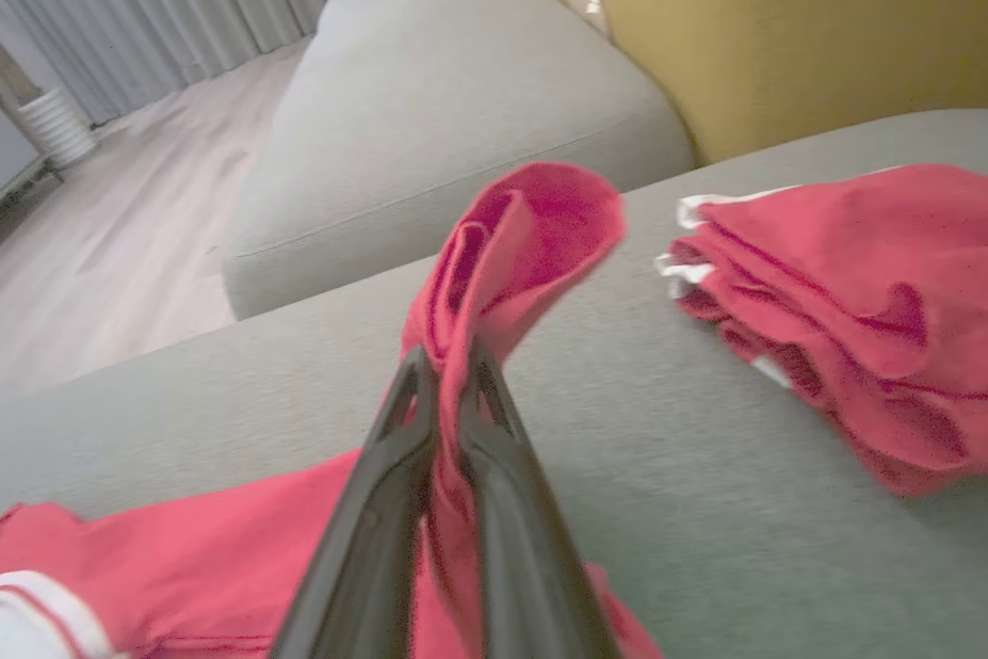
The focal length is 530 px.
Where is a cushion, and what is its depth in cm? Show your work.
Position in the image: (458, 86)
Edges: (249, 175), (617, 52)
Size in pixels = √((617 - 249)² + (175 - 52)²) = 388 px
True size ≈ 49.2 cm
Depth = focal length · true size / size in pixels = 530 · 49.2 / 388 = 67.2 cm
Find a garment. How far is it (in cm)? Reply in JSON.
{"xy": [894, 284], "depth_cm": 16.7}
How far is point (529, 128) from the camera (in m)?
0.549
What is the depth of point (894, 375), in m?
0.156
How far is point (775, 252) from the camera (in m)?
0.214
